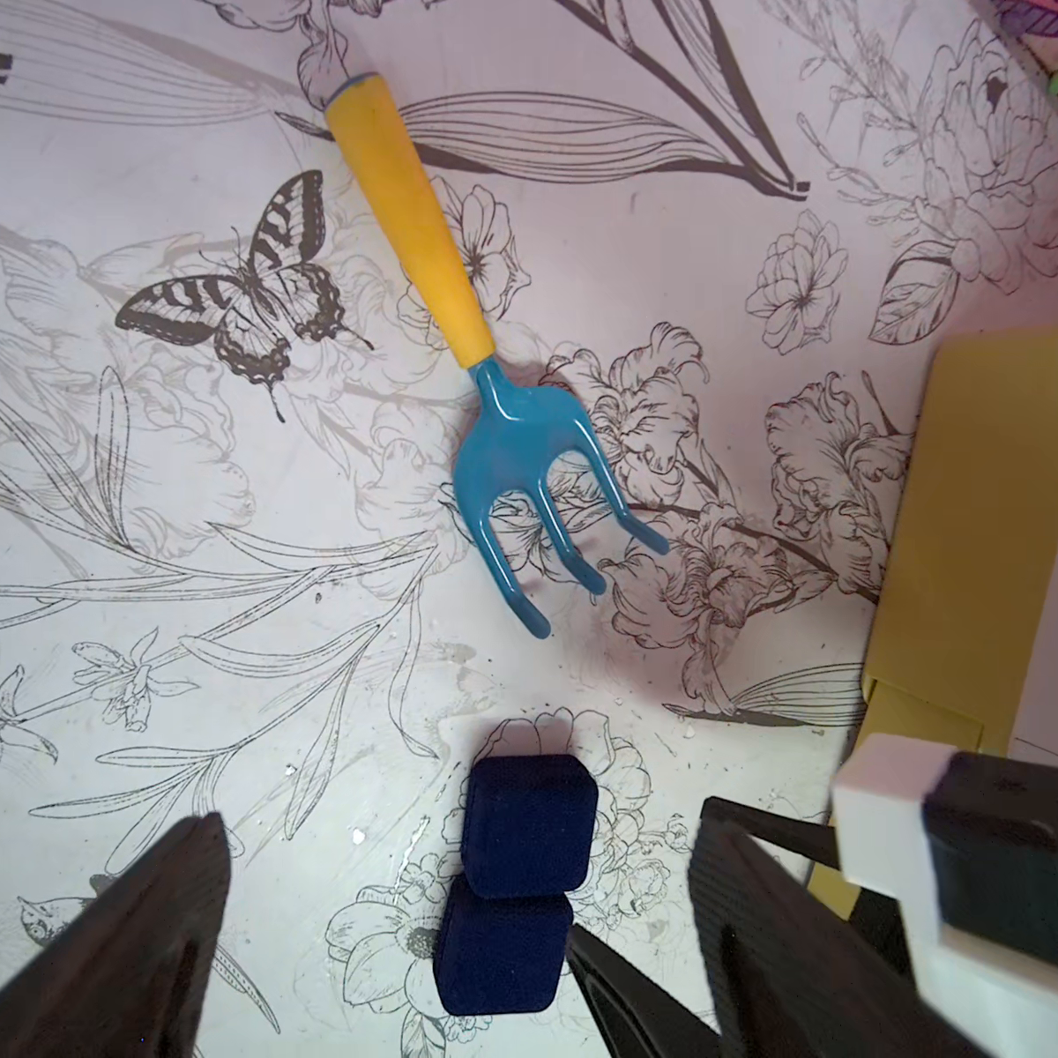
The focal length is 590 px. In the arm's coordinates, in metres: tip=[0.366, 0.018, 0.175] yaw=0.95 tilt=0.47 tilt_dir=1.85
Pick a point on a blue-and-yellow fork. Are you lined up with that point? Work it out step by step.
Blue-and-yellow fork: pixel (516, 459)
Going straight down, the gripper lands at: (346, 603)
Offset right in the image ≈ 0.073 m
Offset up in the image ≈ 0.057 m
Image right, in the arm's axes = (cos(yaw), sin(yaw)) = (cos(0.95), sin(0.95)) = (0.582, 0.813)
Image up, in the arm's axes = (-sin(yaw), cos(yaw)) = (-0.813, 0.582)
Move = offset right × image right + offset up × image up = 0.073 × (0.582, 0.813) + 0.057 × (-0.813, 0.582) = (-0.004, 0.093) m
Target = tip + move = (0.366, 0.018) + (-0.004, 0.093) = (0.362, 0.111) m
Distance to move = √((-0.004)² + 0.093²) = 0.093 m
Lined up (within 0.02 m)? 0.093 ≥ 0.02, so no
